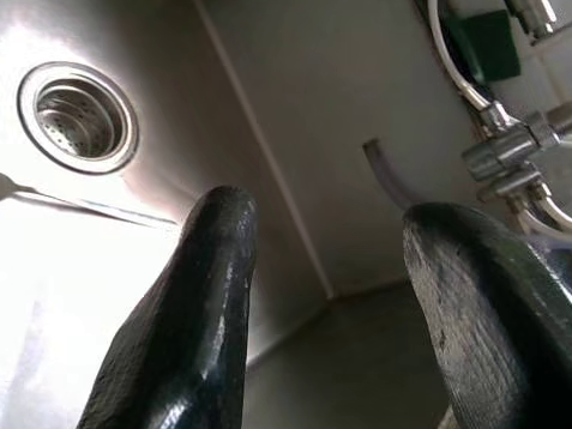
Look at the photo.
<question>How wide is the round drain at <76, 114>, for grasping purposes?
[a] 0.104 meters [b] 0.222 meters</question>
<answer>[a] 0.104 meters</answer>
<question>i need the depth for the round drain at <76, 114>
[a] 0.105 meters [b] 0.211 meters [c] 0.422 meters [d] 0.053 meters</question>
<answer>[c] 0.422 meters</answer>
